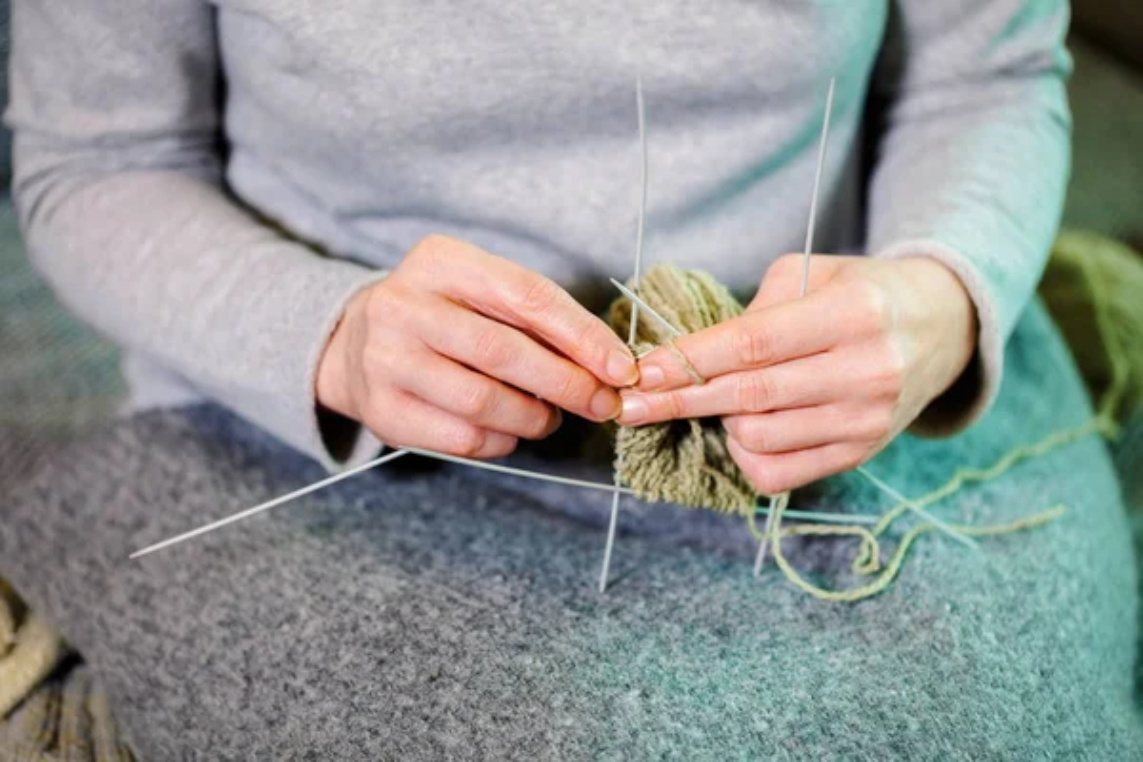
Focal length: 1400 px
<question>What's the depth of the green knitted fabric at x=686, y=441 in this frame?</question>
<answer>54.9 cm.</answer>
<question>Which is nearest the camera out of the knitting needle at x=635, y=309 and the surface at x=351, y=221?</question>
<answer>The knitting needle at x=635, y=309.</answer>
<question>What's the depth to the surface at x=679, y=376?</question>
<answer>51.0 cm.</answer>
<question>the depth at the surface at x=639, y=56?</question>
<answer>58.5 cm.</answer>
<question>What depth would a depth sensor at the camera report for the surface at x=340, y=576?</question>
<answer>56.3 cm.</answer>
